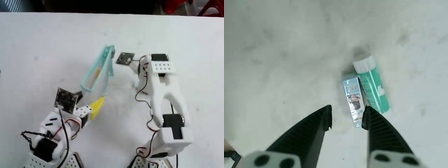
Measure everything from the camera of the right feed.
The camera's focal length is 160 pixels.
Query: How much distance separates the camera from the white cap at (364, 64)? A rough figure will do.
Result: It's about 15 cm away.
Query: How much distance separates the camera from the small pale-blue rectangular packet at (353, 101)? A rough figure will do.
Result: It's about 16 cm away.
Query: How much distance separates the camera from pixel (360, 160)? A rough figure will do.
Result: It's about 21 cm away.
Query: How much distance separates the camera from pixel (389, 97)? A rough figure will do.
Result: It's about 18 cm away.
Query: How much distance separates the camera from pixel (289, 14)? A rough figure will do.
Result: It's about 14 cm away.
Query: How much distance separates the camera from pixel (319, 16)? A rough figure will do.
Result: It's about 15 cm away.
